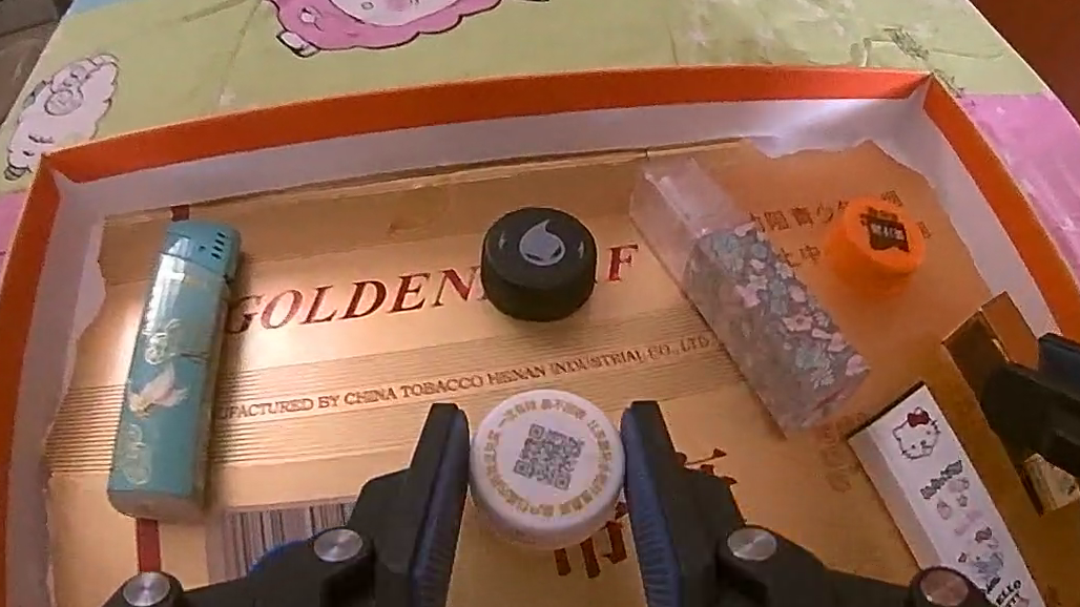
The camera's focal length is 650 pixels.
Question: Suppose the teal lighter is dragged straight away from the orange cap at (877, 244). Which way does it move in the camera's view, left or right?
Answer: Left.

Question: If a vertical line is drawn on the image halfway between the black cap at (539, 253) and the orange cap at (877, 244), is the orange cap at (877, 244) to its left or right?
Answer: Right.

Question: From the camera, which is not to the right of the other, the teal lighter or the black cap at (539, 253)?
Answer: The teal lighter.

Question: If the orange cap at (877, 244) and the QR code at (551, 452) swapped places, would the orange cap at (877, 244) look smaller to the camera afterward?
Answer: No.

